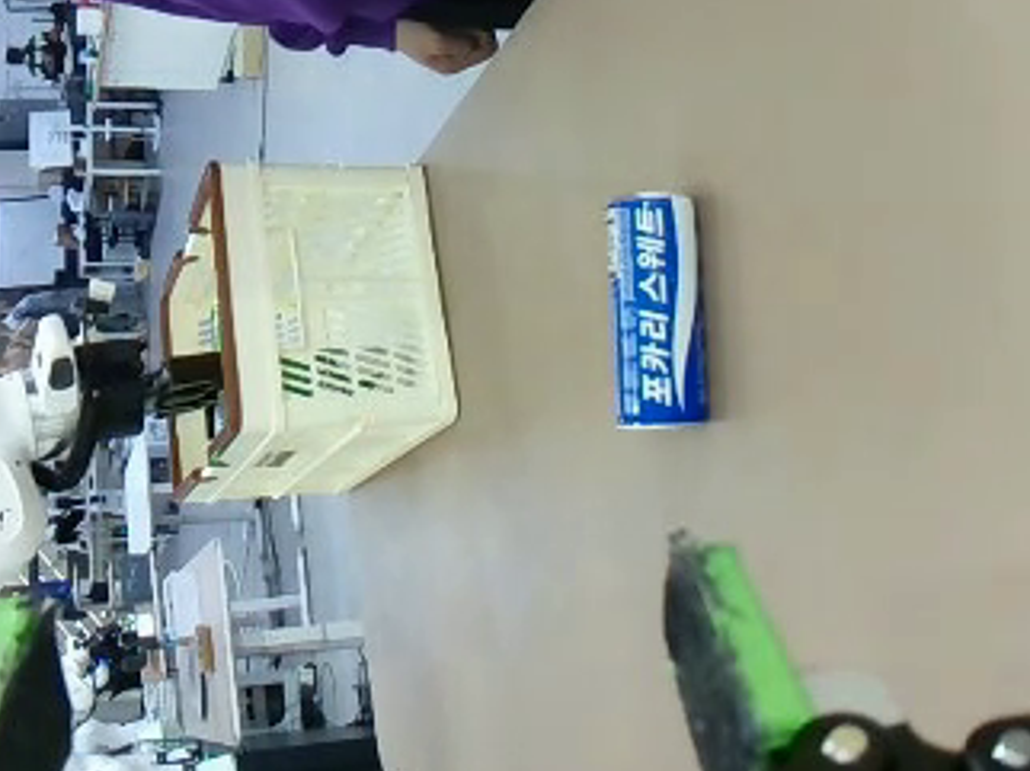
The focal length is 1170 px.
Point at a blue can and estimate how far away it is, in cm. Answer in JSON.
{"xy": [657, 299], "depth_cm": 58.3}
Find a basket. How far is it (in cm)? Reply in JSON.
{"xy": [302, 283], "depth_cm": 83.4}
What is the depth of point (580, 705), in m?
0.708
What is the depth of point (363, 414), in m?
0.815
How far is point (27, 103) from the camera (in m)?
4.876
